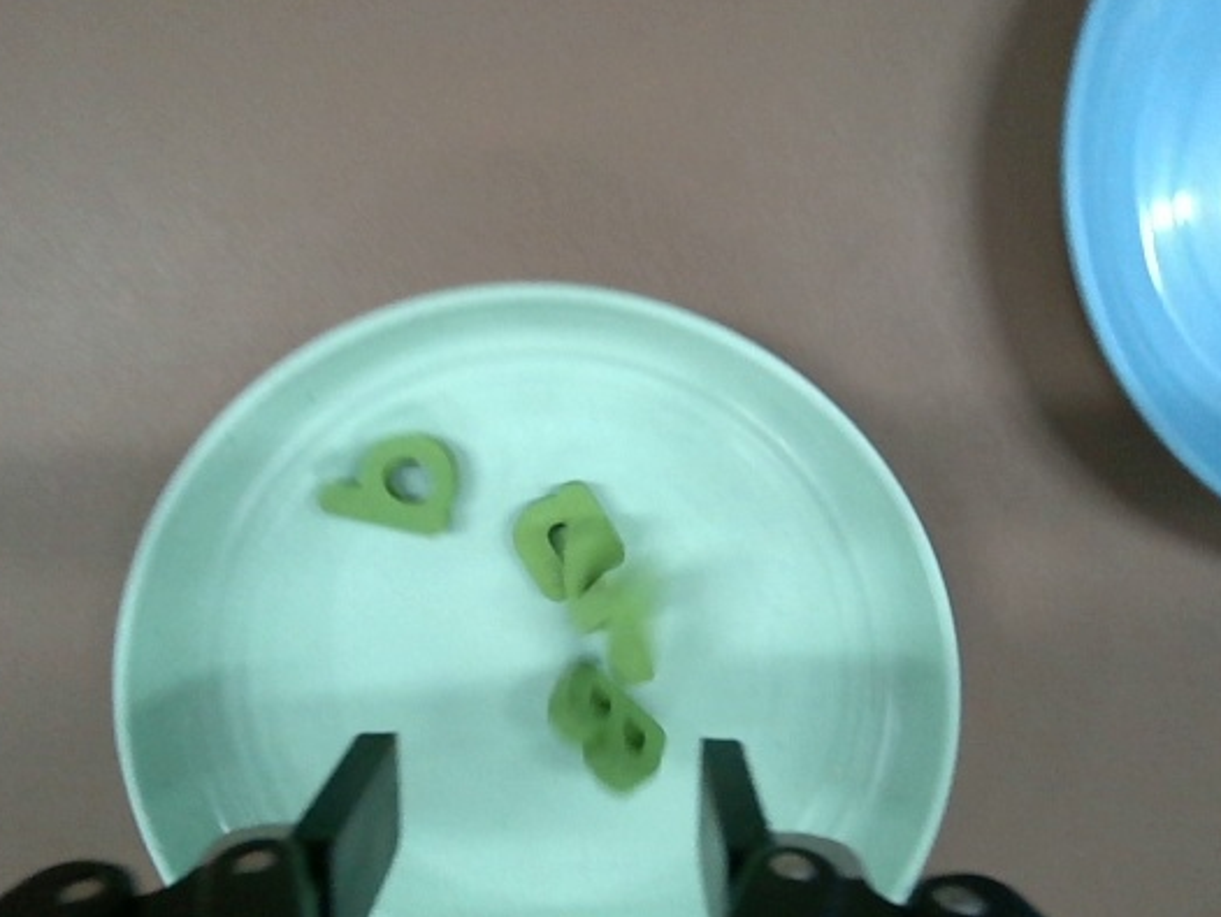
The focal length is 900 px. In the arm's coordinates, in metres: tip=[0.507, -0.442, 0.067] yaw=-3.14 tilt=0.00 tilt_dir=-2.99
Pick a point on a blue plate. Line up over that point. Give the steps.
Blue plate: at (1203, 114)
Going straight down, the gripper lands at: (562, 695)
Offset right in the image ≈ 0.153 m
Offset up in the image ≈ 0.138 m
Image right, in the arm's axes = (cos(yaw), sin(yaw)) = (cos(-3.14), sin(-3.14)) = (-1.000, -0.002)
Image up, in the arm's axes = (-sin(yaw), cos(yaw)) = (0.002, -1.000)
Move = offset right · image right + offset up · image up = 0.153 · (-1.000, -0.002) + 0.138 · (0.002, -1.000) = (-0.153, -0.138) m
New position = tip + move = (0.507, -0.442) + (-0.153, -0.138) = (0.354, -0.580) m
Length of the move = √((-0.153)² + (-0.138)²) = 0.206 m
Lined up already (within 0.02 m)? 0.206 ≥ 0.02, so no
